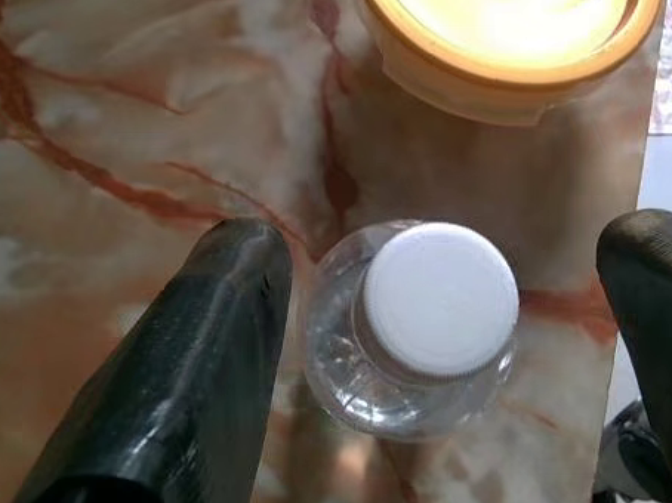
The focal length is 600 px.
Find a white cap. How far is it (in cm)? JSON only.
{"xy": [441, 296], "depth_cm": 10.5}
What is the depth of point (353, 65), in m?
0.278
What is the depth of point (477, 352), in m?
0.104
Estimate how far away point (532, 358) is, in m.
0.244
